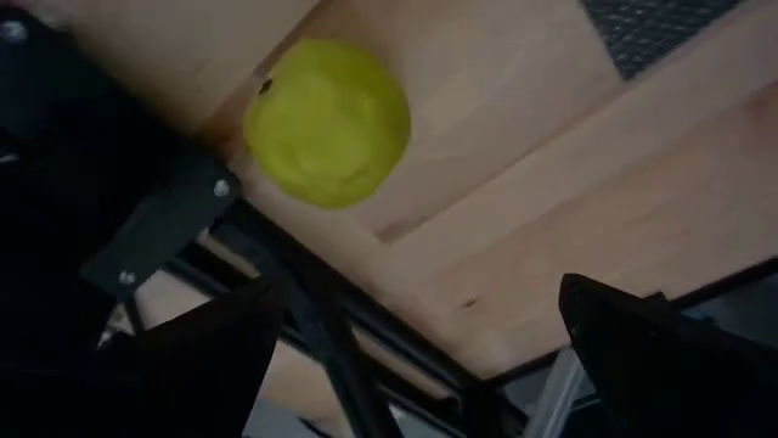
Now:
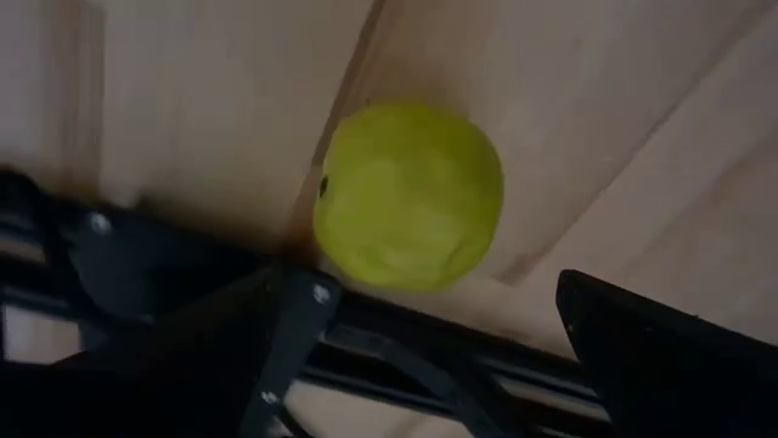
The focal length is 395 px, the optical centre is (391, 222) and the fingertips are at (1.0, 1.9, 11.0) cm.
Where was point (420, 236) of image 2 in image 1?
[333, 151]
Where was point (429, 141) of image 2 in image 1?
[365, 81]
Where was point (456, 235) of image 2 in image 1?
[362, 158]
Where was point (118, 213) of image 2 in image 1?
[39, 28]
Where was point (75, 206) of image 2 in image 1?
out of view
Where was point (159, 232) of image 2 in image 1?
[81, 69]
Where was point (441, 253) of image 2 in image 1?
[346, 168]
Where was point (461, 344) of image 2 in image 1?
[326, 280]
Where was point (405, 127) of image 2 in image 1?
[351, 63]
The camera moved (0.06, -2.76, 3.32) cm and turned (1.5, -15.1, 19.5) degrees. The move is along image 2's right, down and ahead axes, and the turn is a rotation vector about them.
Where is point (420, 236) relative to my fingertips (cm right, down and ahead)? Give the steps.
Match in image 1: (333, 151)
Lens distortion: small
Corrected for the turn = (333, 151) rotated by (-1.5, 15.1, -19.5) degrees = (417, 168)
Parallax in y = 168 - 236 = -68 px
Pixels from centre = 168 - 222 = -54 px
Depth = (focal length * move down - pixels from centre * move ahead) / parallax = (395 * (-2.76) - (-54) * 3.32) / (-68) = (-1090.2 - (-179.28)) / (-68) = -910.92 / (-68) = 13.4 cm
Right of the camera = (x - centre x) * depth / focal length = (420 - 391) * 13.4 / 395 = 1.0 cm
Down from the camera = (y - centre y) * depth / focal length = (236 - 222) * 13.4 / 395 = 0.5 cm
From the fingertips = (right, down, depth) - fingertips = (1.0, 0.5, 13.4) - (1.0, 1.9, 11.0) = (0.0, -1.4, 2.4) cm
Is that point where the fingertips would close? no
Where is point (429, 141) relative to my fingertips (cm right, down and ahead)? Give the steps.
Match in image 1: (365, 81)
Lens distortion: small
Corrected for the turn = (365, 81) rotated by (-1.5, 15.1, -19.5) degrees = (424, 91)
Parallax in y = 91 - 141 = -50 px
Pixels from centre = 91 - 222 = -131 px
Depth = (focal length * move down - pixels from centre * move ahead) / parallax = (395 * (-2.76) - (-131) * 3.32) / (-50) = (-1090.2 - (-434.92)) / (-50) = -655.28 / (-50) = 13.1 cm
Right of the camera = (x - centre x) * depth / focal length = (429 - 391) * 13.1 / 395 = 1.3 cm
Down from the camera = (y - centre y) * depth / focal length = (141 - 222) * 13.1 / 395 = -2.7 cm
From the fingertips = (right, down, depth) - fingertips = (1.3, -2.7, 13.1) - (1.0, 1.9, 11.0) = (0.3, -4.6, 2.1) cm
Is that point where the fingertips would close? no
